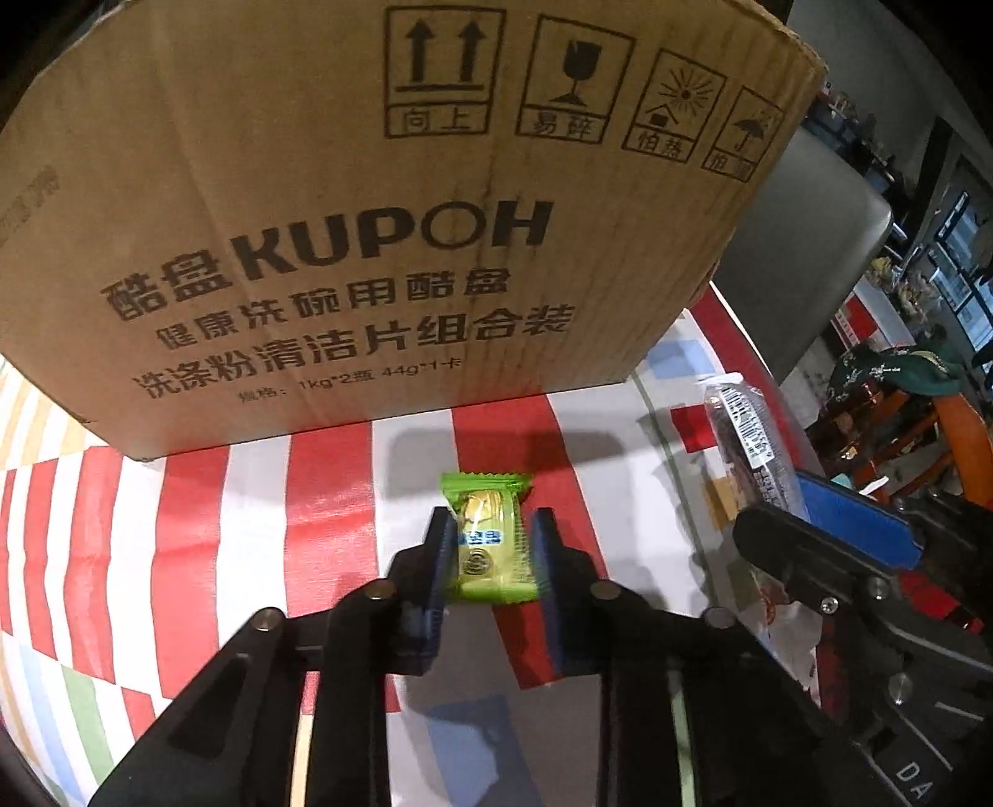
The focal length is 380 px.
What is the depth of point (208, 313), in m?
0.067
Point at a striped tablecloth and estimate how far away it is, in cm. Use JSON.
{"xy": [261, 522], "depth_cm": 11.8}
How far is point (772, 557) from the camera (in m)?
0.076
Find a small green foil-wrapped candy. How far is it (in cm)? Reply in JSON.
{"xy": [491, 534], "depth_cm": 11.4}
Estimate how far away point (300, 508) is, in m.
0.123
